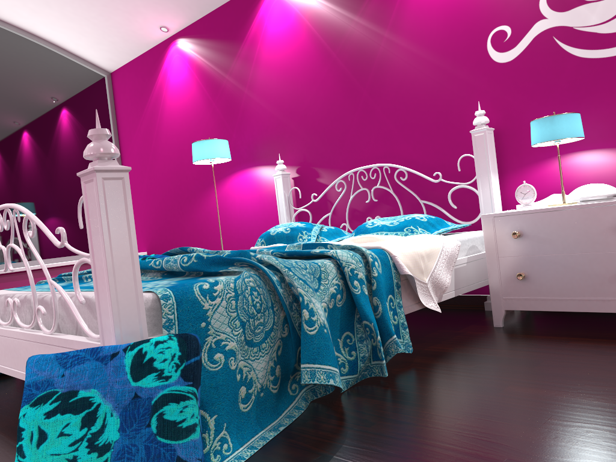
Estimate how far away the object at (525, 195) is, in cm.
264.7
